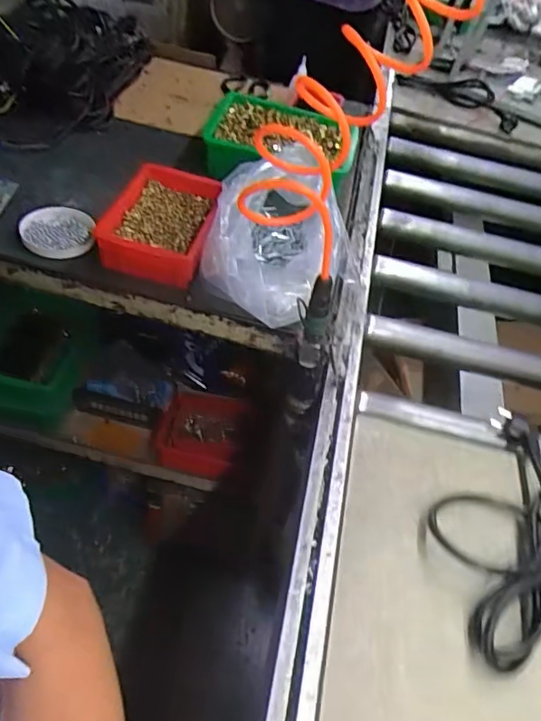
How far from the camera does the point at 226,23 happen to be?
1905mm

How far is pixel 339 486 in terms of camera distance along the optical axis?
0.602 metres

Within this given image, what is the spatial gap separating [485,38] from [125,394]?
1413 millimetres

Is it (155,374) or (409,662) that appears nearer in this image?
(409,662)

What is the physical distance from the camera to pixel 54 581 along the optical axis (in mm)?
395

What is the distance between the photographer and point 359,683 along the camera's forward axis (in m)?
0.477

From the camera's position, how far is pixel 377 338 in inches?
32.14

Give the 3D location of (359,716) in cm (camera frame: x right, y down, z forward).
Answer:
(7.5, 30.0, 46.1)

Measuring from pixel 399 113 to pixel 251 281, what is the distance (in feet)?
2.680

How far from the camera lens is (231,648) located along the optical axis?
119.9 centimetres

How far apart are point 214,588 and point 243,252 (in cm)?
86.9

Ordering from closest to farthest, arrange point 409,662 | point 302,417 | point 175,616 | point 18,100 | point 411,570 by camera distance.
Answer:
1. point 409,662
2. point 411,570
3. point 302,417
4. point 18,100
5. point 175,616

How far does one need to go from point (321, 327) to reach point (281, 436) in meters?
0.432

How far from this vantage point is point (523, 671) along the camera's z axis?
0.481m

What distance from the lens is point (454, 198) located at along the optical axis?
3.653 ft

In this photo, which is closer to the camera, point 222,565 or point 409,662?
point 409,662

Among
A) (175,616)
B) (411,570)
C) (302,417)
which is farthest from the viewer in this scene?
(175,616)

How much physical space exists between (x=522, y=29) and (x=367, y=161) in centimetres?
121.7

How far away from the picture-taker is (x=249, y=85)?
114.2cm

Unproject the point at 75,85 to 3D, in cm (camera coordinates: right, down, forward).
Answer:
(-33.2, -46.9, 93.1)

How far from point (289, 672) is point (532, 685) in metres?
0.210

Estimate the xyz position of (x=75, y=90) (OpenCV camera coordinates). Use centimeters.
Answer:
(-33.3, -46.2, 93.2)

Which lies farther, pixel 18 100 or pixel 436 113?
pixel 436 113
